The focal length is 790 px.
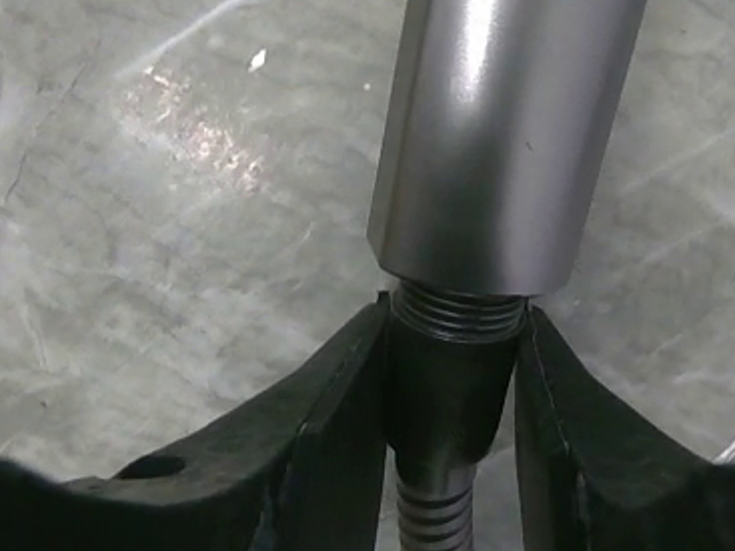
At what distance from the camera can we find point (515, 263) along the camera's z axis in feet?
0.370

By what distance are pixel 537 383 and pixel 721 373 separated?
0.072 meters

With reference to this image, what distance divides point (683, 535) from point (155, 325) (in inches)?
5.57

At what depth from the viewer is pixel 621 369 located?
0.157m

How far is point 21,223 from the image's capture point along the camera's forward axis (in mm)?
158

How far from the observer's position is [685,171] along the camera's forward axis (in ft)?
0.471

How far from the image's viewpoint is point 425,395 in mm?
128

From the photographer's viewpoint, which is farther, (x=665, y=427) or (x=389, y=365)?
(x=665, y=427)

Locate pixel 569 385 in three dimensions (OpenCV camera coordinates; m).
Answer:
(0.026, 0.014, 0.101)

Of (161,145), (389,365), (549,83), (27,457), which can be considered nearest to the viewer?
(549,83)

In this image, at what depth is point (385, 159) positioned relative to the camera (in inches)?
4.71

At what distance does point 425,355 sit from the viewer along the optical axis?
0.125m

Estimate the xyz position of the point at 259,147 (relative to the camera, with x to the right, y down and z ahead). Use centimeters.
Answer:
(-2.0, -2.4, 14.9)

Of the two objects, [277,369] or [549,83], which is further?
[277,369]

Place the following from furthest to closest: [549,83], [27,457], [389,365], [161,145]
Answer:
[27,457] → [161,145] → [389,365] → [549,83]

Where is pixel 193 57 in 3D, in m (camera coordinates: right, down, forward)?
(-0.031, -0.039, 0.145)

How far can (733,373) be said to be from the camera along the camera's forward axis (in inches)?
6.12

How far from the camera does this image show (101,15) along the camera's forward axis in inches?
5.68

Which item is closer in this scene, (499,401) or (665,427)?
(499,401)

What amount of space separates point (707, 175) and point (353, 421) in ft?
0.299

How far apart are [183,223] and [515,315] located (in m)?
0.067
